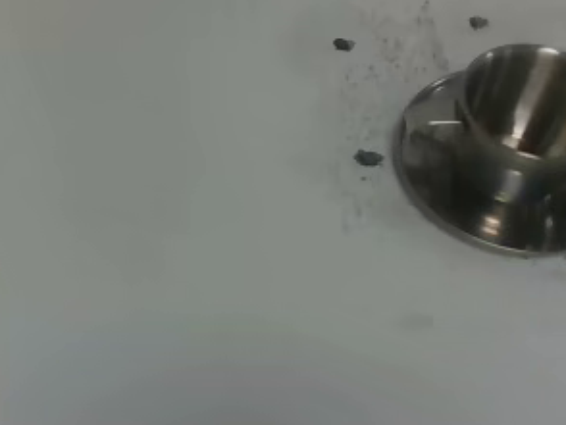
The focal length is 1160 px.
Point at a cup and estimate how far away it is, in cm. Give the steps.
Position in the image: (536, 108)
Edge pixels: (534, 47), (543, 197)
Size in pixels = sqrt((543 - 534)**2 + (197 - 47)**2) = 150 px
Actual size ~ 5.9 cm
Depth = focal length * actual size / size in pixels = 1160 * 5.9 / 150 = 45.6 cm
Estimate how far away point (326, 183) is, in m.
0.453
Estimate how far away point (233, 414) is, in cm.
38.9
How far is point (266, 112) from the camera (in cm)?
47.4
